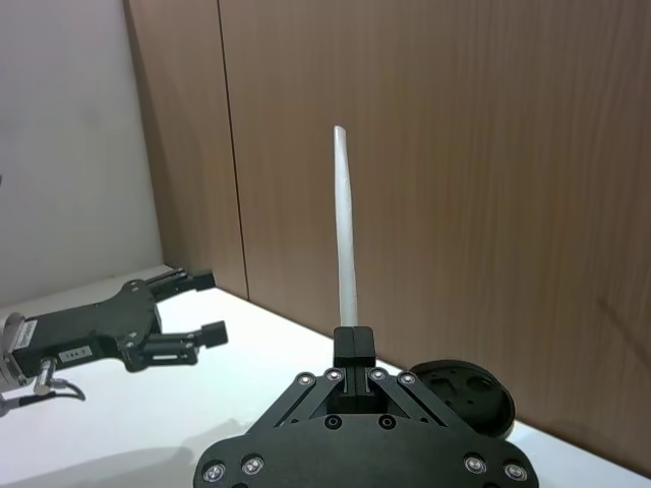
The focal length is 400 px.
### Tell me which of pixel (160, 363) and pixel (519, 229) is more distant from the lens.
Pixel (519, 229)

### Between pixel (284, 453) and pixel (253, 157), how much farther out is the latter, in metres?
0.531 m

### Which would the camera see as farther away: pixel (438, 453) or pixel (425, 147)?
Pixel (425, 147)

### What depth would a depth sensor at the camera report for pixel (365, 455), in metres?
0.103 m

